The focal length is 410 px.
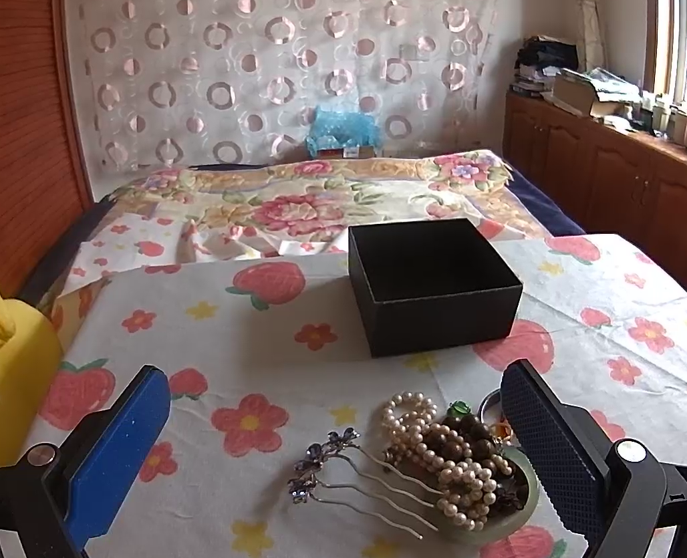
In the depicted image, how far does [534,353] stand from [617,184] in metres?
1.505

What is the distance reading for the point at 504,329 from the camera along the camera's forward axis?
33.9cm

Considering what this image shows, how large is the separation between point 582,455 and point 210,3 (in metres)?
2.232

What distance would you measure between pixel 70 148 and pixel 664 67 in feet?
8.372

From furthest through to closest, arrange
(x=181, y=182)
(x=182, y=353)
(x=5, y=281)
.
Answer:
(x=181, y=182), (x=5, y=281), (x=182, y=353)

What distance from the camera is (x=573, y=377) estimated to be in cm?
30.1

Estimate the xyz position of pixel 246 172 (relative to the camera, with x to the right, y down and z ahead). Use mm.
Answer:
(-361, -394, 1460)

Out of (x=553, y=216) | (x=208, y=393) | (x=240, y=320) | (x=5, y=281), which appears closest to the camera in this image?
(x=208, y=393)

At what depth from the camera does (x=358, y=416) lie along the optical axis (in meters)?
0.285

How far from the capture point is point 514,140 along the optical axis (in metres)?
2.146

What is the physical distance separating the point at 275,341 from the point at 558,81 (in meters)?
1.993

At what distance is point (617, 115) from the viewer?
146.1 cm

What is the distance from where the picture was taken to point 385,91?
2.054m

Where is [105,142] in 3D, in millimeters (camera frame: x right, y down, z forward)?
(-1331, -744, 1924)

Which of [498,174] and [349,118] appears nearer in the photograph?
[498,174]

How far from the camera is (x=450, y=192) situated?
4.408 feet

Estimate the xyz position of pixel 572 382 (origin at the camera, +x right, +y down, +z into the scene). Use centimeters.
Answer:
(19.0, 8.9, 29.7)

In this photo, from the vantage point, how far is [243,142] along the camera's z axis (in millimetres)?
2082

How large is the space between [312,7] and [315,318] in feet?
6.458

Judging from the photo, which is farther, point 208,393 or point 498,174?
point 498,174

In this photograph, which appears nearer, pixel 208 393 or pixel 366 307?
pixel 208 393

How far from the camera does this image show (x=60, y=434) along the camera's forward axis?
24.8 cm

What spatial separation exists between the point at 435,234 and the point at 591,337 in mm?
191
